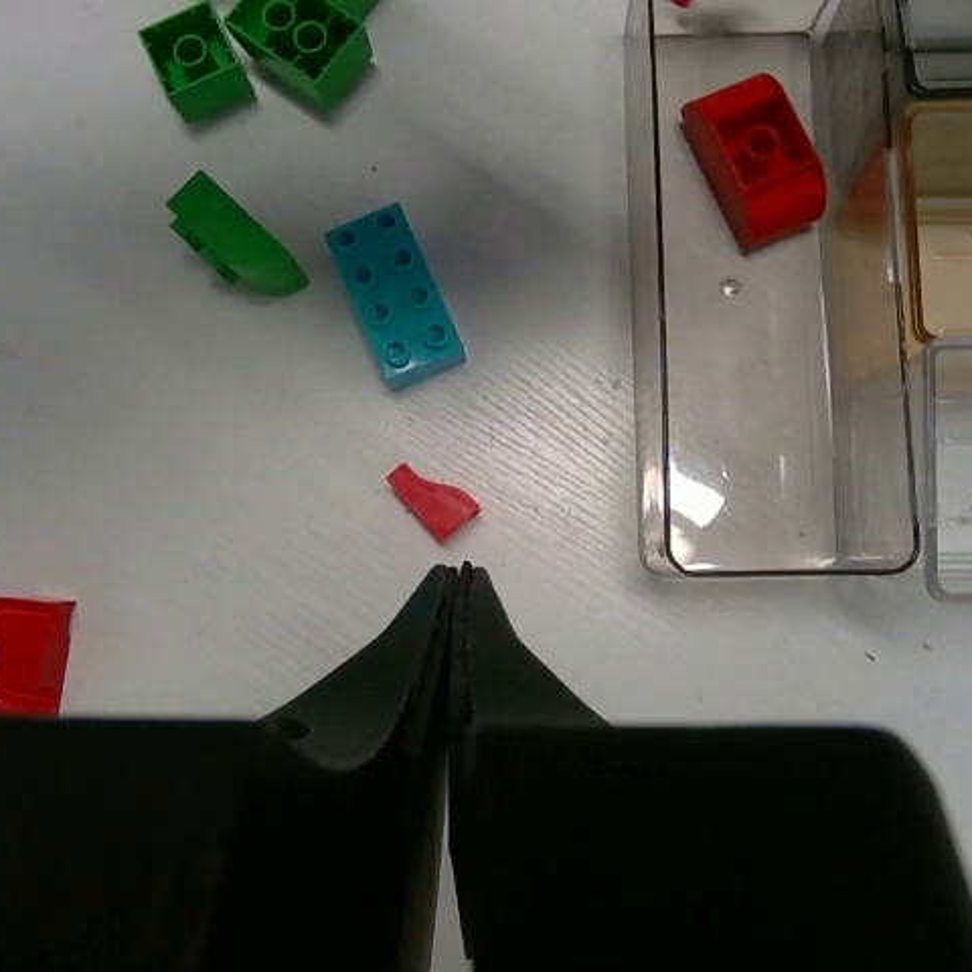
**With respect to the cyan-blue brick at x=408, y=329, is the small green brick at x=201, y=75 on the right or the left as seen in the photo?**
Left

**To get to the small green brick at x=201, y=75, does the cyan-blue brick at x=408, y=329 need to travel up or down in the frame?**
Up

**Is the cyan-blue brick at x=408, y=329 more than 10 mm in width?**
Yes

